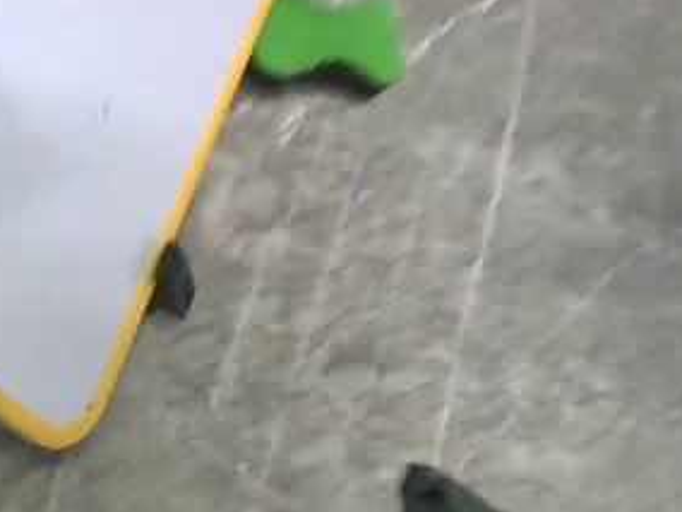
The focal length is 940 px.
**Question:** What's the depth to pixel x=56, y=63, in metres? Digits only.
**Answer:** 0.250

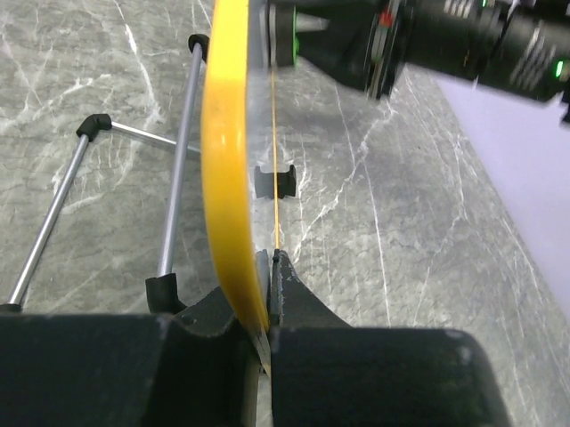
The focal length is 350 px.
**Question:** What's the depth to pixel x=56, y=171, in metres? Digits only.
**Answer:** 0.218

